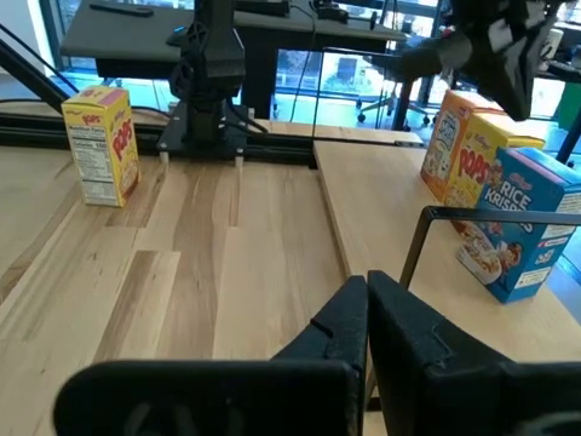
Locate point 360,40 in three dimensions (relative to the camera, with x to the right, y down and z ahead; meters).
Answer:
(0.177, -0.447, 0.974)

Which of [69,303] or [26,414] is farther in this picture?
[69,303]

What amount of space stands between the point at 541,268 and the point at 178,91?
49.7 centimetres

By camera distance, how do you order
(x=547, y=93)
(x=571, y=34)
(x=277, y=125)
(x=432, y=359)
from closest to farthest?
(x=432, y=359) < (x=277, y=125) < (x=571, y=34) < (x=547, y=93)

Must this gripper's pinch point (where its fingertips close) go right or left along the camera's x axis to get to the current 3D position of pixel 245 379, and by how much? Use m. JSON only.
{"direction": "left", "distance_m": 0.026}

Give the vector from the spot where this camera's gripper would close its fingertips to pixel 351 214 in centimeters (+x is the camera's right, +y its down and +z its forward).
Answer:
(4.8, -2.2, 33.1)

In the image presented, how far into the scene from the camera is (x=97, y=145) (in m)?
0.444

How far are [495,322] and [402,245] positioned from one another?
11.7 centimetres

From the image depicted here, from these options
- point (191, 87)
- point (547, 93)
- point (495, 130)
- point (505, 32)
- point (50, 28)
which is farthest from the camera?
point (547, 93)

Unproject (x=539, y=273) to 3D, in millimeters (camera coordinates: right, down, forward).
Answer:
(217, 48, 321)

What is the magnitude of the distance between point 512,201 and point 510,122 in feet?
0.368

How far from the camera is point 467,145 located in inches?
15.87

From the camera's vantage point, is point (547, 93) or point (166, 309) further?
point (547, 93)

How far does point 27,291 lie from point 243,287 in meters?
0.188

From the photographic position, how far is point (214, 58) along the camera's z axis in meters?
0.518

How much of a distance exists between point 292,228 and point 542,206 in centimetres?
27.9

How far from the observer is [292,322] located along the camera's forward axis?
0.362 metres

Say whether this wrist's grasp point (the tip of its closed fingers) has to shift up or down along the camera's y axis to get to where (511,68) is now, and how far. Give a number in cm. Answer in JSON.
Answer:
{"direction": "up", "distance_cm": 13.6}

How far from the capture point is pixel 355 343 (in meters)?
0.065

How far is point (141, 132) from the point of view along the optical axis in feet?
2.067

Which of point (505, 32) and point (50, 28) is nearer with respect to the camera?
point (505, 32)

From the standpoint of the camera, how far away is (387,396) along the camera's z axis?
0.265 ft

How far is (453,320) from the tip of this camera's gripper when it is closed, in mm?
247

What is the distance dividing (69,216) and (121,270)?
120 mm

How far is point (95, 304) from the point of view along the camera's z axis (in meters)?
0.363

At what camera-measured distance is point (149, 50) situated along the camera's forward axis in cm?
87.4

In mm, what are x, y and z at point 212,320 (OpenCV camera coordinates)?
(-68, 91, 358)
